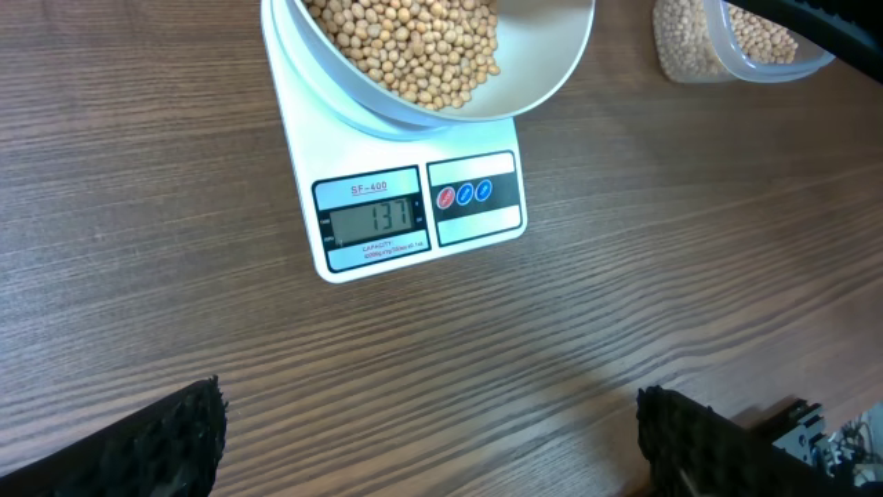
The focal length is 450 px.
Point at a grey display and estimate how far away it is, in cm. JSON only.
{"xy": [369, 221], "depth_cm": 27.3}
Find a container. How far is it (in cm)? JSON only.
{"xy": [704, 57], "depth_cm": 36.0}
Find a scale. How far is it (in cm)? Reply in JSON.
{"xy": [411, 188], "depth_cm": 28.2}
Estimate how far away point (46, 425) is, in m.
0.223
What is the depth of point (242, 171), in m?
0.261
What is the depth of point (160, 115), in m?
0.245
